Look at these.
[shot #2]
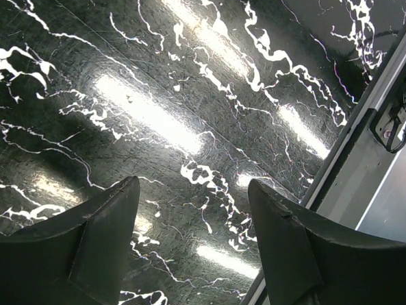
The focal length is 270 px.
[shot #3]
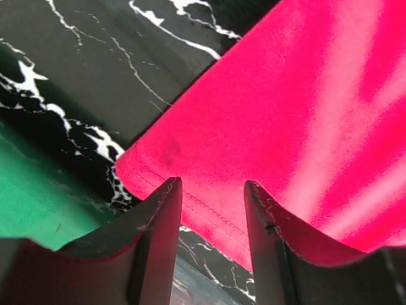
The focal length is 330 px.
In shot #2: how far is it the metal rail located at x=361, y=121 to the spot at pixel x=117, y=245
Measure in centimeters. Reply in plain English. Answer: The real-world distance between the metal rail located at x=361, y=121 and the spot at pixel x=117, y=245 is approximately 44.2 centimeters.
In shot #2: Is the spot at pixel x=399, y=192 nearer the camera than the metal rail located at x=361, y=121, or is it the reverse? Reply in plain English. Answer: Out of the spot at pixel x=399, y=192 and the metal rail located at x=361, y=121, closest to the camera is the metal rail located at x=361, y=121.
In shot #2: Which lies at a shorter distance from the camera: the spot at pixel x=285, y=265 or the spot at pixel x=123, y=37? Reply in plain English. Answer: Of the spot at pixel x=285, y=265 and the spot at pixel x=123, y=37, nearest the camera position is the spot at pixel x=285, y=265.
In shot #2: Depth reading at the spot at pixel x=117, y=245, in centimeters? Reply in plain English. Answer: The spot at pixel x=117, y=245 has a depth from the camera of 11.1 centimeters.
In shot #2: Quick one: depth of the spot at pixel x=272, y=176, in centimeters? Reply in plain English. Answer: The camera is separated from the spot at pixel x=272, y=176 by 36.2 centimeters.
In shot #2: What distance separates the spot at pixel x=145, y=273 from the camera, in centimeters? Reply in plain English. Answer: By my estimate, the spot at pixel x=145, y=273 is 30.0 centimeters from the camera.
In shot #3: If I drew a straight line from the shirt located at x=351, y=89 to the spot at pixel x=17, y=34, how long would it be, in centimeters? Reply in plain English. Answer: distance from the shirt located at x=351, y=89 to the spot at pixel x=17, y=34 is roughly 14.3 centimeters
